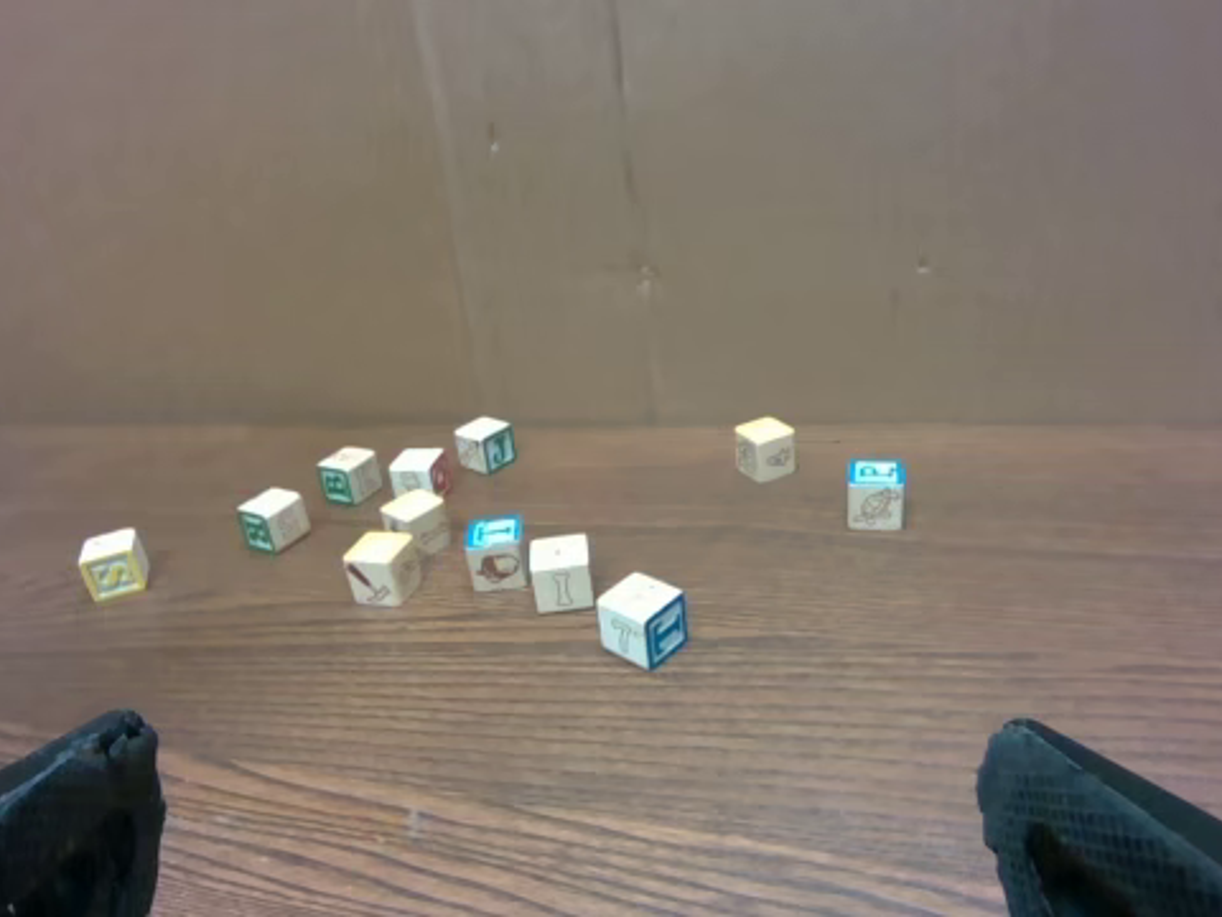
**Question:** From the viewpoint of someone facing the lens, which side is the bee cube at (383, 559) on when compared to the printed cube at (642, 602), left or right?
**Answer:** right

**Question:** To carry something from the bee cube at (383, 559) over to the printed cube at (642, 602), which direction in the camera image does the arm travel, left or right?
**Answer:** right

